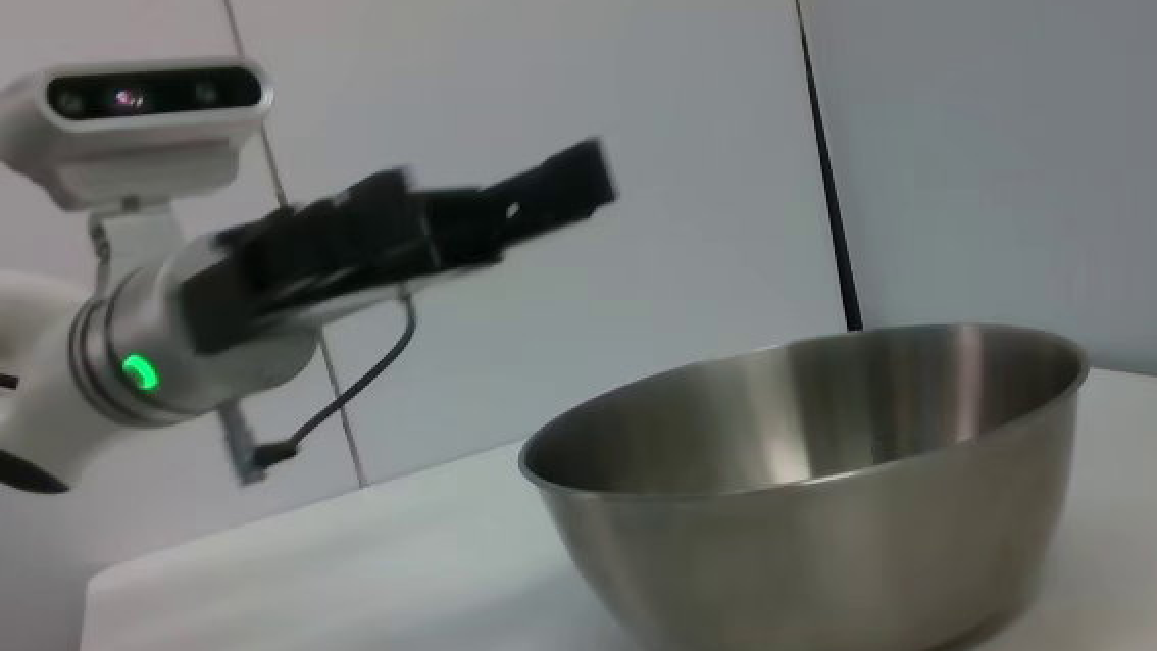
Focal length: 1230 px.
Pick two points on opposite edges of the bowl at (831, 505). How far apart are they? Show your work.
Real span ~ 18.2 cm
Opposite edges: (574, 560), (1069, 454)
Span in the image = sqrt((1069 - 574)**2 + (560 - 454)**2) = 506 px
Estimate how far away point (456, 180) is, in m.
0.874
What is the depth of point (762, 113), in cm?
96.6
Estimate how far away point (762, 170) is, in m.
0.974
